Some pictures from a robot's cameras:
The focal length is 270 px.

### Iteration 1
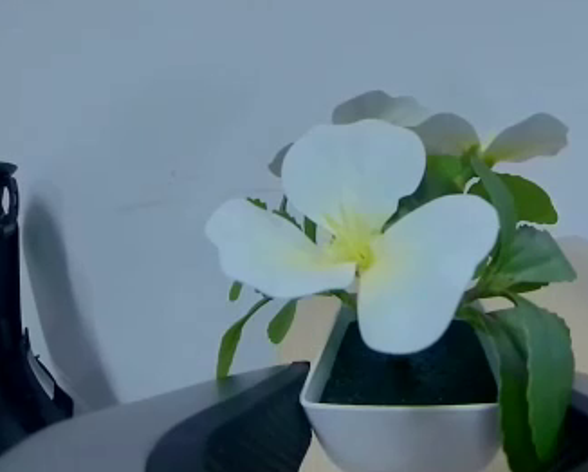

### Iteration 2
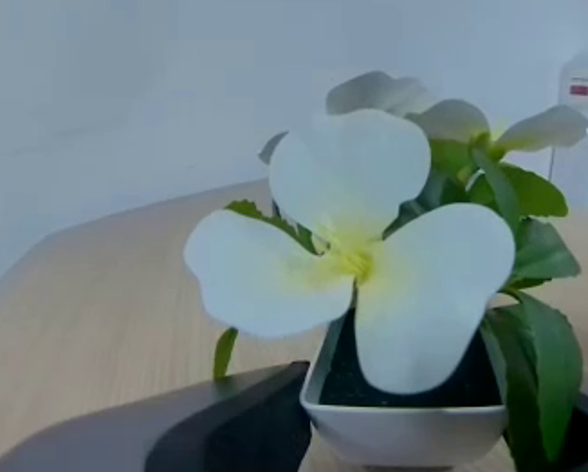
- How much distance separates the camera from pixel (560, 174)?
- 107.6 centimeters
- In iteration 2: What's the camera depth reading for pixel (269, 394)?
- 8.3 centimeters
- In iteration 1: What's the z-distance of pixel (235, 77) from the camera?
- 67.2 centimeters
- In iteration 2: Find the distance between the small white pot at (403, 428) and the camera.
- 7.3 centimeters
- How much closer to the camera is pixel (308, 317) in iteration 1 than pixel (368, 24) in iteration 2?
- 18.7 centimeters
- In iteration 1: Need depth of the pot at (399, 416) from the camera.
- 6.0 centimeters
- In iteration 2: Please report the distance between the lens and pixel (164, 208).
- 63.2 centimeters
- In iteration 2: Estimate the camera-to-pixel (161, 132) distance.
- 68.6 centimeters
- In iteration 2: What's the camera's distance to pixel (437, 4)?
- 67.9 centimeters
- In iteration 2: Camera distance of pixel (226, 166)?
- 75.0 centimeters
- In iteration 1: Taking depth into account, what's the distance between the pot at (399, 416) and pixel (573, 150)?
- 109.5 centimeters
